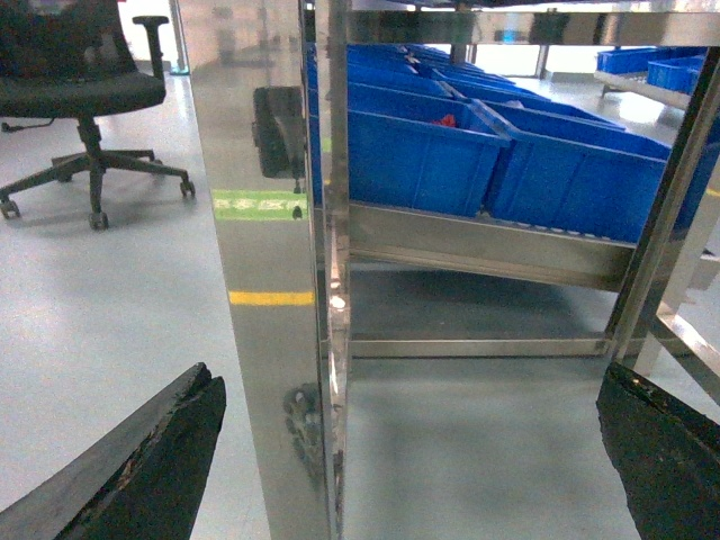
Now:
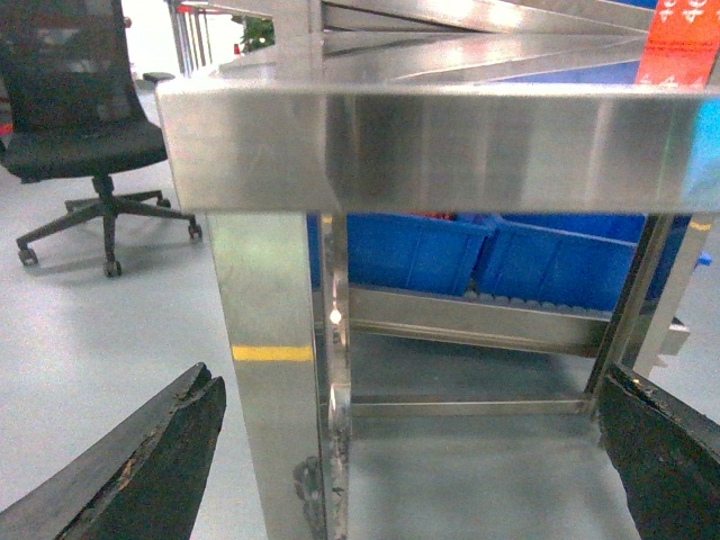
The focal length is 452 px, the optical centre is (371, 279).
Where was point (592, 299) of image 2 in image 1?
[615, 228]
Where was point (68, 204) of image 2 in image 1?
[54, 160]
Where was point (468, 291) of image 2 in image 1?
[481, 213]
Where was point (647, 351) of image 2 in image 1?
[681, 271]
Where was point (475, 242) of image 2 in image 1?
[489, 154]
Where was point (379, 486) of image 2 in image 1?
[382, 425]
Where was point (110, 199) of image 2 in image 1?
[98, 152]
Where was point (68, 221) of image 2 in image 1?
[52, 172]
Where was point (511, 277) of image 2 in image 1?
[527, 199]
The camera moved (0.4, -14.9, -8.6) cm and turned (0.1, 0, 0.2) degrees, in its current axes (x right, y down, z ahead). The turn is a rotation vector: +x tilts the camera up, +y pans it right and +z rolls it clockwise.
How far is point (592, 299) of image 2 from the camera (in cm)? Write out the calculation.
In image 1: (615, 228)
Lens distortion: small
Without the rotation = (615, 228) rotated by (-0.1, 0, -0.2) degrees = (615, 228)
Disparity in y = 228 - 299 = -71 px
Pixels from centre = 228 - 279 = -51 px
Depth = (focal length × move down - pixels from centre × move ahead) / disparity = (452 × (-14.9) - (-51) × (-8.6)) / (-71) = (-6734.8 - 438.6) / (-71) = -7173.4 / (-71) = 101.0 cm
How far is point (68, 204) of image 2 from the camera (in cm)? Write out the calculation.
In image 1: (54, 160)
Lens distortion: small
Without the rotation = (54, 160) rotated by (-0.1, 0, -0.2) degrees = (54, 162)
Disparity in y = 162 - 204 = -42 px
Pixels from centre = 162 - 279 = -117 px
Depth = (focal length × move down - pixels from centre × move ahead) / disparity = (452 × (-14.9) - (-117) × (-8.6)) / (-42) = (-6734.8 - 1006.2) / (-42) = -7741 / (-42) = 184.3 cm
